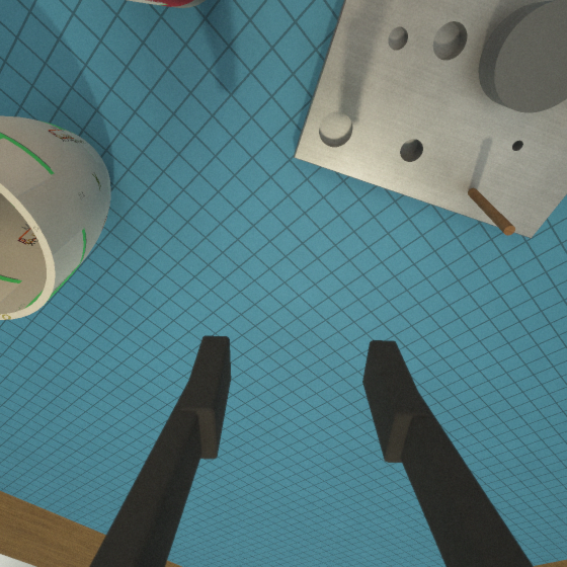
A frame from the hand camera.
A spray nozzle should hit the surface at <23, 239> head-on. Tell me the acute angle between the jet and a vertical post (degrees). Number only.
78
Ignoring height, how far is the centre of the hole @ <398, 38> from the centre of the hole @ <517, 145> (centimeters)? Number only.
7.8
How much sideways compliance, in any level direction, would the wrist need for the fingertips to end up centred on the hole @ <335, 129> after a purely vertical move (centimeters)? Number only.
5.1
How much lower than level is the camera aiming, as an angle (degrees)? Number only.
55
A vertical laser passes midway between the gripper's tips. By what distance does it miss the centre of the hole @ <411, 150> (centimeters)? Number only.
6.5
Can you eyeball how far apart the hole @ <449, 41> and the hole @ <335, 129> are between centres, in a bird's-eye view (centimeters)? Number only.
5.8
